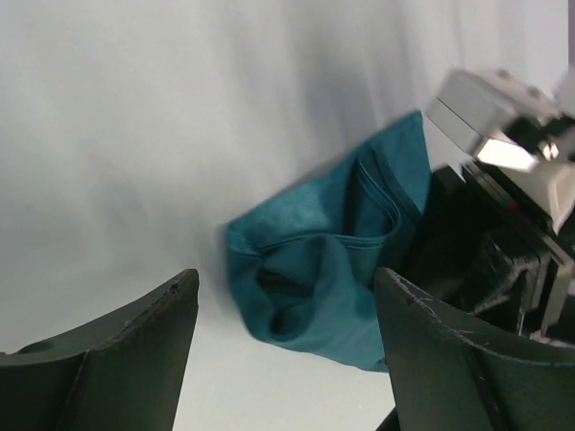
Q: If the end effector travels 7cm straight along where it's pointed, does it stop short of the cloth seen at [307, 250]? (yes/no)
A: no
Q: Does the cloth seen at [307, 250] lie left or right of the jaws?
A: Right, judging by the image.
